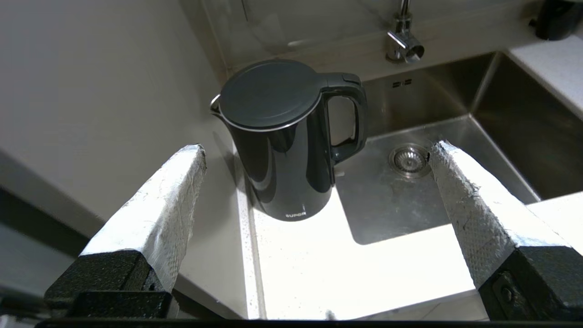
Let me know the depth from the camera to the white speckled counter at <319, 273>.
17.4 inches
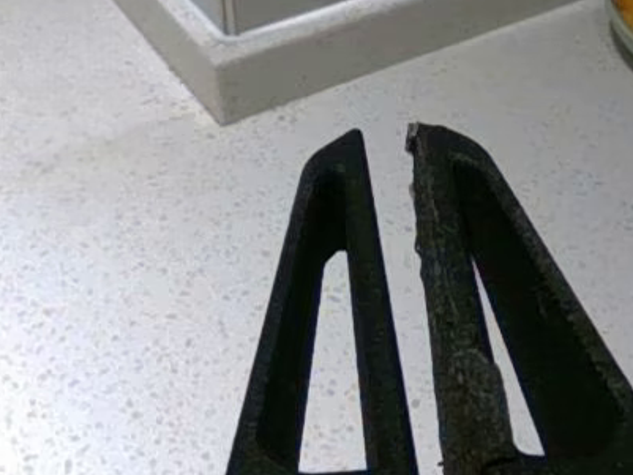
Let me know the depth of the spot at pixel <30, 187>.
20.4 inches
